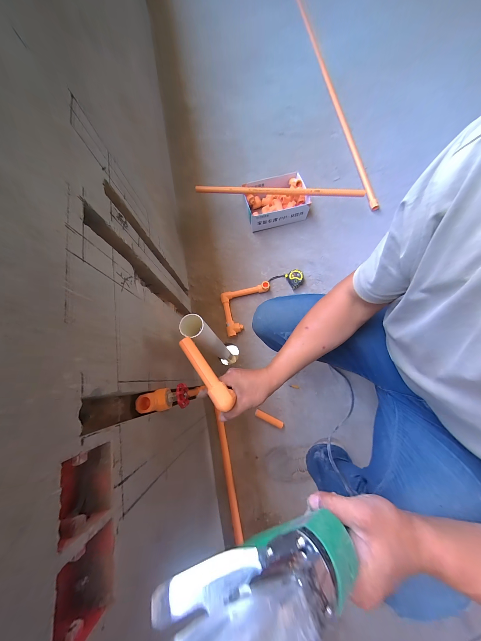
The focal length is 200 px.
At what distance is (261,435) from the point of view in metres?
0.760

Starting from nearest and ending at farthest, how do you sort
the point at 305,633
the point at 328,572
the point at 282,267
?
1. the point at 305,633
2. the point at 328,572
3. the point at 282,267

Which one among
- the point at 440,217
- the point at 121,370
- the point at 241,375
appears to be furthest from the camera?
the point at 241,375

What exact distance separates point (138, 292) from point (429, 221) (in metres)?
0.485

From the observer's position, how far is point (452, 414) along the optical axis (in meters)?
0.285

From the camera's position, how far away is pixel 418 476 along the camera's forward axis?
0.315 m

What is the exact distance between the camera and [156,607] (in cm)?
16.7

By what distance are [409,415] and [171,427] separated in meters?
0.512

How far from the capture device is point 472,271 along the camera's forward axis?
20.2 cm

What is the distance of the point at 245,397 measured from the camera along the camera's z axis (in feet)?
1.282

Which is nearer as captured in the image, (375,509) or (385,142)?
(375,509)

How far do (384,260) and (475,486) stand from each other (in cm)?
36.5

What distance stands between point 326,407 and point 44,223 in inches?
35.51

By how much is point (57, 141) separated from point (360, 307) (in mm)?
556

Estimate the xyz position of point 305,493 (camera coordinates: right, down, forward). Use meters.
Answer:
(0.215, 0.575, 0.674)

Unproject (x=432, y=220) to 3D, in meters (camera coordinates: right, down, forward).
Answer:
(0.204, -0.106, 0.216)

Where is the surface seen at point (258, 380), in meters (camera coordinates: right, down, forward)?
(0.036, 0.118, 0.401)

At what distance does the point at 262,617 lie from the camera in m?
0.111

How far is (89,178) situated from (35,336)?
0.316 metres

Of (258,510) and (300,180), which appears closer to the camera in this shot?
(258,510)

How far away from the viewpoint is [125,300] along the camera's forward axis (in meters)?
0.385

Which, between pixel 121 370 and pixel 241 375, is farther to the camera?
pixel 241 375

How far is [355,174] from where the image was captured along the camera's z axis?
1066mm
